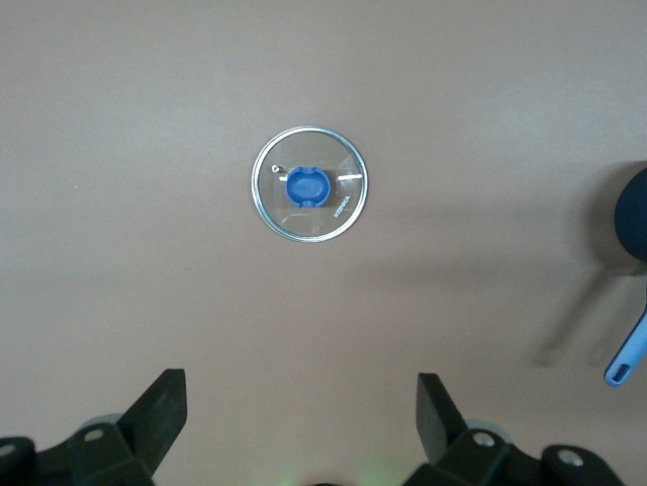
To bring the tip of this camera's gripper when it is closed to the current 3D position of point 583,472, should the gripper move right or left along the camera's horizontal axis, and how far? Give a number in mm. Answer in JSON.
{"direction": "right", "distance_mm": 70}

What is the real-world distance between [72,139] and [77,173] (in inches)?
2.01

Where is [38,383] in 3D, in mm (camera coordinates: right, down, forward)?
(-496, 234, 670)

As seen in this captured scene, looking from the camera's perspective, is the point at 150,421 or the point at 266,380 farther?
the point at 266,380

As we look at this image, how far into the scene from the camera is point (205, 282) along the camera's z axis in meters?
0.63

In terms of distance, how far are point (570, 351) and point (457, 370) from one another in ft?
0.61

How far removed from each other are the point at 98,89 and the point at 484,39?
56.2 centimetres

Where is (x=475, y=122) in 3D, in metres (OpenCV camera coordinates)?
(0.217, -0.182, 0.568)

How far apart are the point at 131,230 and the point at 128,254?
4.0cm

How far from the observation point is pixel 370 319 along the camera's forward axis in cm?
63.2

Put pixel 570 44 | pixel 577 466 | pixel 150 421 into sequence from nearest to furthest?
pixel 577 466, pixel 150 421, pixel 570 44

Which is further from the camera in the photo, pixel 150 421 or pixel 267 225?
pixel 267 225

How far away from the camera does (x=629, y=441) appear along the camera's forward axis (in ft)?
2.17

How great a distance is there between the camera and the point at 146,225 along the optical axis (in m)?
0.61

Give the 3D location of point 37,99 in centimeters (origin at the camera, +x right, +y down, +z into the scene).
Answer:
(-42.9, -21.9, 57.7)

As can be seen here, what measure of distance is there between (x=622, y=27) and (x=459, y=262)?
15.37 inches

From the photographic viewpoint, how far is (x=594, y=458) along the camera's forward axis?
97 mm

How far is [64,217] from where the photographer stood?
2.006 ft

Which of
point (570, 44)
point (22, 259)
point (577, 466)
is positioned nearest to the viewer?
point (577, 466)

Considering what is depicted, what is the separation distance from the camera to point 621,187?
1.904 feet

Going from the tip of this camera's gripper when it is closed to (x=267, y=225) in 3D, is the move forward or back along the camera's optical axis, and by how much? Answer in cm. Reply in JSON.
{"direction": "forward", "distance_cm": 44.2}

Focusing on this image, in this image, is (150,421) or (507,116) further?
(507,116)

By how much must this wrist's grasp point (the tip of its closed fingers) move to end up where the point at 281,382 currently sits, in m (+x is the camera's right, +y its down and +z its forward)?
(-0.066, 0.164, 0.494)

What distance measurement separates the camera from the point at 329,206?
23.50 inches

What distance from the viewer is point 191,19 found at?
550mm

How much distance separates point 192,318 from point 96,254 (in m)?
0.18

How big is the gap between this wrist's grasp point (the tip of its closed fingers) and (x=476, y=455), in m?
0.08
